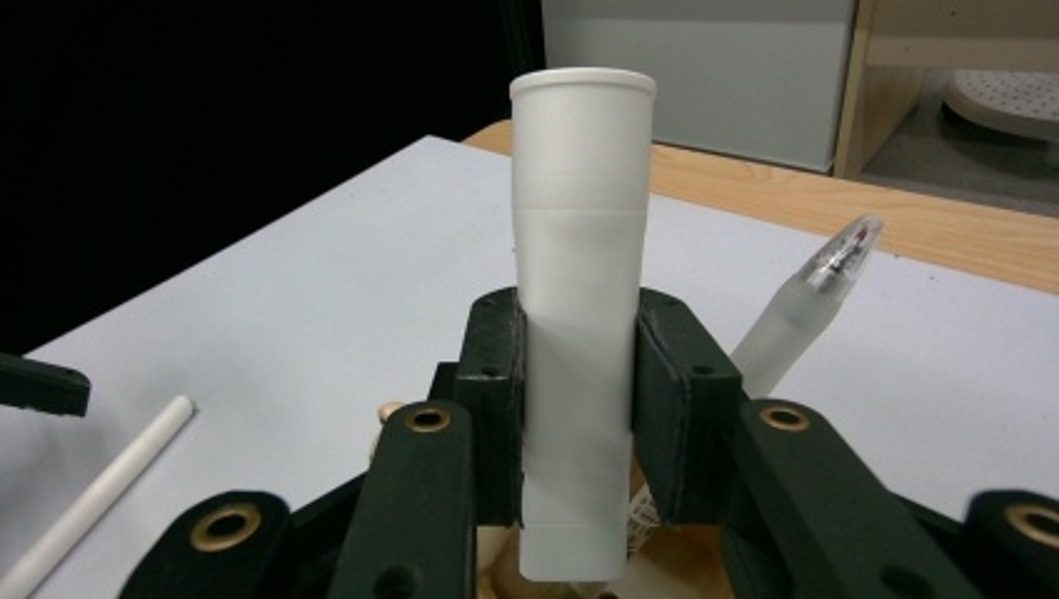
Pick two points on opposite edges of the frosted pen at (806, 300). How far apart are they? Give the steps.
Physical span ~ 1.1 cm
Edge pixels: (784, 282), (830, 321)
Span in pixels = sqrt((830 - 784)**2 + (321 - 282)**2) = 60 px
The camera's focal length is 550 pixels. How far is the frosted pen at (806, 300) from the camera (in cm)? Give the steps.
Distance = focal length * physical span / span in pixels = 550 * 1.1 / 60 = 10.1 cm
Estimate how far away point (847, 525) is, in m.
0.049
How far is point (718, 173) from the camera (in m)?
0.406
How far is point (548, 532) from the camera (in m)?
0.089
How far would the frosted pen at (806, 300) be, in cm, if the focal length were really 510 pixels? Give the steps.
Distance = focal length * physical span / span in pixels = 510 * 1.1 / 60 = 9.3 cm
